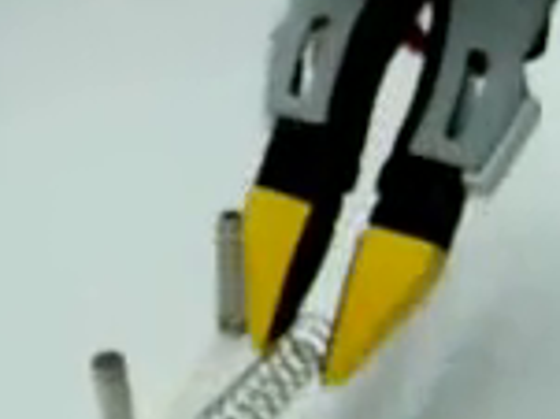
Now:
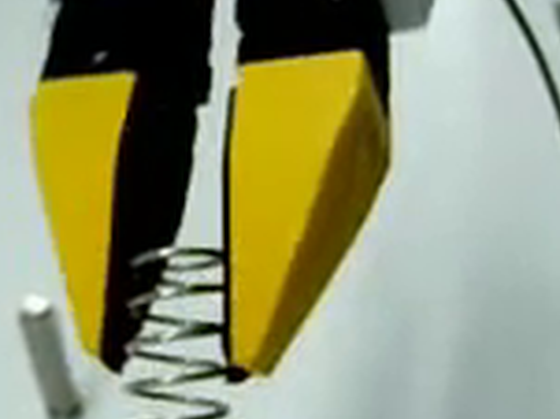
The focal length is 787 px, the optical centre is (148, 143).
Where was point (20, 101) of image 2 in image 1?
[200, 44]
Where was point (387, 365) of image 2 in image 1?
[526, 339]
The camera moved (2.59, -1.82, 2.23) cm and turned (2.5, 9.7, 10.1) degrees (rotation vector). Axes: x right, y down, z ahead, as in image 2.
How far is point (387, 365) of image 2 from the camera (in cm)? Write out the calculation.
Same point in image 1: (526, 339)
Lens distortion: too large to triangulate
Depth by eye: about 30.9 cm
